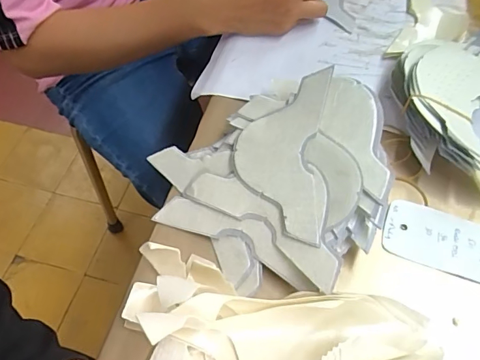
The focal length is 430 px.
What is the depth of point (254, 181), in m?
0.34
